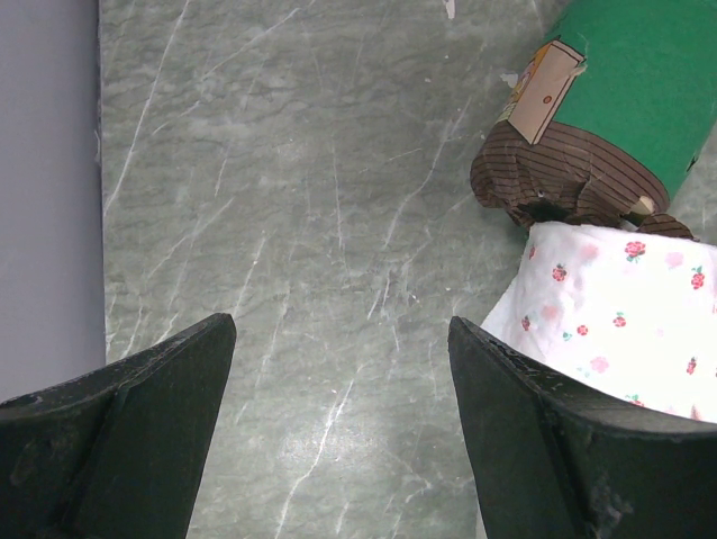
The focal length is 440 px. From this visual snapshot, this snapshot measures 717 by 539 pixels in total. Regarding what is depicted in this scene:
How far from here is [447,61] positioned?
33.8 cm

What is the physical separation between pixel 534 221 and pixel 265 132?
0.210m

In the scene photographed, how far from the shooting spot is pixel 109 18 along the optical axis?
34.7 cm

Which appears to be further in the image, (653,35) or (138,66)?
(138,66)

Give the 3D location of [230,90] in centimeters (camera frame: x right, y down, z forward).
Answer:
(-10.0, -14.0, 34.5)

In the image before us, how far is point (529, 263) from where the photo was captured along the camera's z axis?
284 mm

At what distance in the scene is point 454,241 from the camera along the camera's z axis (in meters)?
0.339

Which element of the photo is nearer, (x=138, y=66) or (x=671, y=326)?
(x=671, y=326)

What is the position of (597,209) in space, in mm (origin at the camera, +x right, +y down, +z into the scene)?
(139, -35, 255)

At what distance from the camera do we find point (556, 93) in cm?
24.8

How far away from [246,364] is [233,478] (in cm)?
9.4

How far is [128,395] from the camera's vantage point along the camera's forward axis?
8.3 cm

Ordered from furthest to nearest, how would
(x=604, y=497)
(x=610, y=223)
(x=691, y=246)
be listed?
(x=610, y=223), (x=691, y=246), (x=604, y=497)

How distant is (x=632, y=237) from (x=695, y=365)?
0.258 ft

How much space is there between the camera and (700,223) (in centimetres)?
33.1

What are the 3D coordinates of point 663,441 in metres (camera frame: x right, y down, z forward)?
(0.030, 0.017, 0.043)

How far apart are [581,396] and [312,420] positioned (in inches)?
11.52

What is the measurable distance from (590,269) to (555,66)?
11.9 centimetres

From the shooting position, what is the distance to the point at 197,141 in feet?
1.137

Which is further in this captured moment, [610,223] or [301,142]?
[301,142]

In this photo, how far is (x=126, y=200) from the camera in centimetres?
34.9

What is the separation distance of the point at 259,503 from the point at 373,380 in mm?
136

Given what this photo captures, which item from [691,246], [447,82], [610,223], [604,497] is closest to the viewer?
[604,497]
